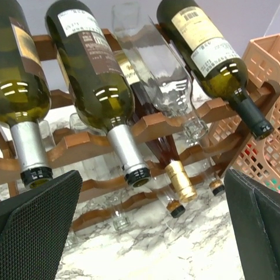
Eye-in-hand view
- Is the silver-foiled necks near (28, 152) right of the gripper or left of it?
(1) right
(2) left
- (2) left
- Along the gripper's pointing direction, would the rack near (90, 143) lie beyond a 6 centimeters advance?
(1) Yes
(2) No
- (1) Yes
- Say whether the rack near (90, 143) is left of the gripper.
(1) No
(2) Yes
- (2) Yes
